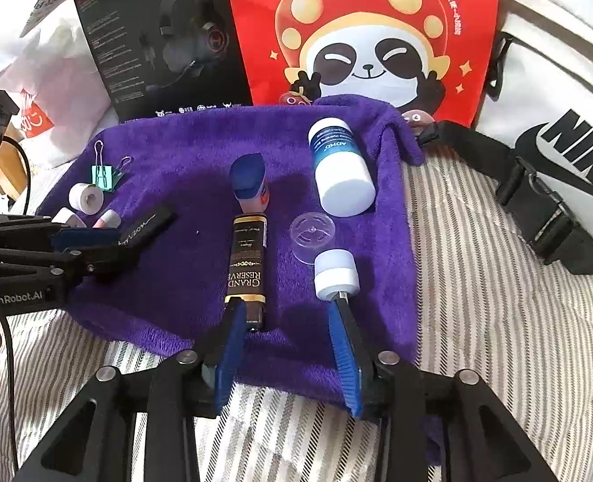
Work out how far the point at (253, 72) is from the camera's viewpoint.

22.2 cm

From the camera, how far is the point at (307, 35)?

18.1 cm

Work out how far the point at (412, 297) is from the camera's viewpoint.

11.4 cm

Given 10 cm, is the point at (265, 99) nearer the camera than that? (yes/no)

no

